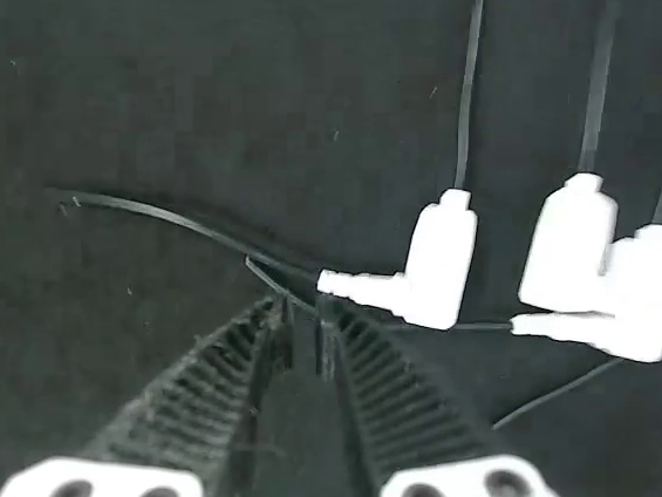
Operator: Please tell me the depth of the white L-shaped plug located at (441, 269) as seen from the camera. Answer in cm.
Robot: I'd say 22.5 cm.
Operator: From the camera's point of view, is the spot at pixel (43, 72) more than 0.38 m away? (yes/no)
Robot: no
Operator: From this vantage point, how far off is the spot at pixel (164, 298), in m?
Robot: Looks like 0.251 m.
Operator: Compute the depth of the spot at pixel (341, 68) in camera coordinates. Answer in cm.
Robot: Maybe 23.6 cm.
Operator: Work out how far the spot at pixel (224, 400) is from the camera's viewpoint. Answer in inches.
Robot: Looks like 3.7 in.
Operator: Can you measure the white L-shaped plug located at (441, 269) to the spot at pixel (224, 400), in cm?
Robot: About 14.8 cm, straight-line.
